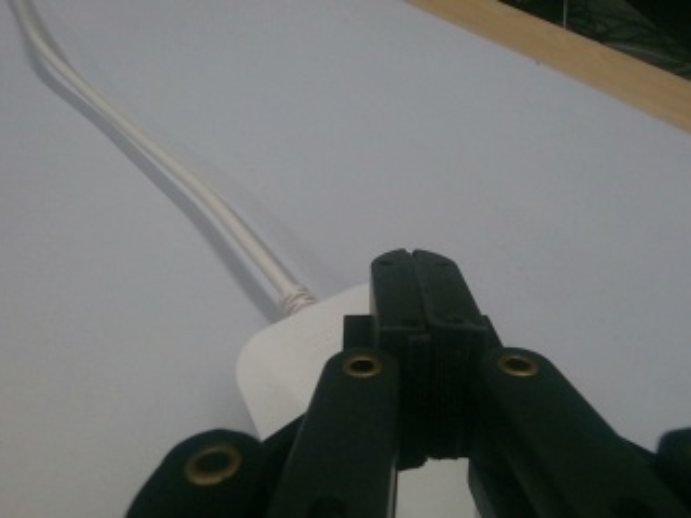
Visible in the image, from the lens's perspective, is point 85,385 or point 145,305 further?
point 145,305

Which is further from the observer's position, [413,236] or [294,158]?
[294,158]

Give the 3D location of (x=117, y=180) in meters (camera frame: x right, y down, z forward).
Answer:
(-0.123, -0.043, 0.256)

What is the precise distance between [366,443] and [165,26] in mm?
389

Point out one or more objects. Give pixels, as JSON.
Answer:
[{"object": "cable", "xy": [165, 160]}]

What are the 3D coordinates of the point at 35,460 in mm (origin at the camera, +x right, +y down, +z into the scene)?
(-111, 72, 170)

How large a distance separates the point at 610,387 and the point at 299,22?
0.329 metres

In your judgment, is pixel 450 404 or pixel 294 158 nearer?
pixel 450 404

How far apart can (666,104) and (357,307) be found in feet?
0.960

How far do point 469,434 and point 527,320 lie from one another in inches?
5.67

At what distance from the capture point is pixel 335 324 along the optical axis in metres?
0.168

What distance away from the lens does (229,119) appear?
0.950 ft

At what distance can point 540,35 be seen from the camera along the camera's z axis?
0.374 metres

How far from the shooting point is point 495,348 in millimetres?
76

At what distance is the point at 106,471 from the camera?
0.168 metres

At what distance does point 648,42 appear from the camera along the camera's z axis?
5.466 ft

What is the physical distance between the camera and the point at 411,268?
0.300 ft

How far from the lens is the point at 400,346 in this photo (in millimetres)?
75
